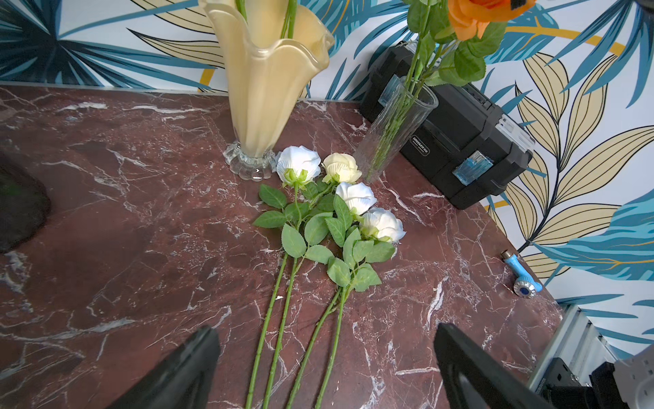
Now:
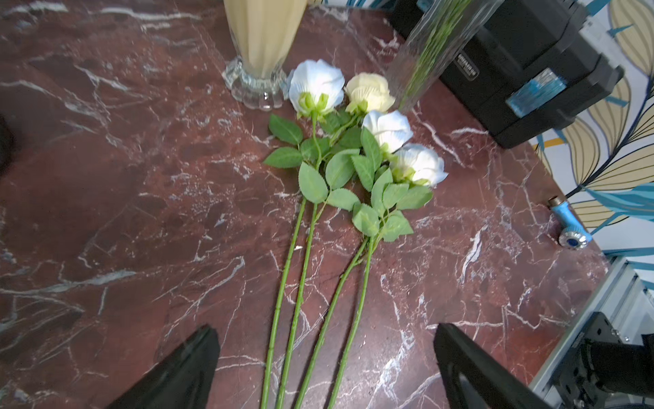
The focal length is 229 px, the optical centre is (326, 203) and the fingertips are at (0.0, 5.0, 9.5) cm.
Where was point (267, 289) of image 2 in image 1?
[250, 336]
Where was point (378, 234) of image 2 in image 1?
[350, 284]
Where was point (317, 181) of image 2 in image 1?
[297, 239]
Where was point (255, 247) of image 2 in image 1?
[241, 297]
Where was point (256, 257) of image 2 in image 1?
[241, 306]
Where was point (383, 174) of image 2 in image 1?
[352, 233]
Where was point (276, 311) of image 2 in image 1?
[256, 357]
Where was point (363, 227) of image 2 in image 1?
[337, 278]
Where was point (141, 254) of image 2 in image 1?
[141, 303]
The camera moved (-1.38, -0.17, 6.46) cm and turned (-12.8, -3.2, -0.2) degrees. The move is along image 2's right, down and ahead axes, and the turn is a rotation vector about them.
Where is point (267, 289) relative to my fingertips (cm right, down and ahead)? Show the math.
In image 1: (250, 336)
Lens distortion: small, but non-square pixels can throw off triangulation
Estimated depth ≈ 25.7 cm
Right of the camera ≈ -6.6 cm
Down from the camera ≈ 9.0 cm
Offset = (right, down, depth) − fingertips = (-6.6, 9.0, 25.7) − (0.0, 5.0, 9.5) = (-6.6, 4.0, 16.2) cm
If I closed now, would that point be between the fingertips? no
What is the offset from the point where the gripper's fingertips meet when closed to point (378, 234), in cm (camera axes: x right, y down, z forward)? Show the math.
In image 1: (350, 284)
Lens distortion: small
Without the rotation = (350, 284) rotated by (12.8, 3.2, 0.2) degrees = (361, 230)
Disparity in x = 361 − 378 = -17 px
Pixels from centre = 361 − 326 = 35 px
Depth = (focal length × move right − pixels from centre × move ahead) ÷ disparity = (229 × (-1.38) − 35 × 6.46) ÷ (-17) = (-316.02 − 226.1) ÷ (-17) = -542.12 ÷ (-17) = 31.9 cm
Right of the camera ≈ 7.2 cm
Down from the camera ≈ 4.0 cm
Offset = (right, down, depth) − fingertips = (7.2, 4.0, 31.9) − (0.0, 5.0, 9.5) = (7.2, -1.0, 22.4) cm
If I closed now, would that point be between the fingertips? no
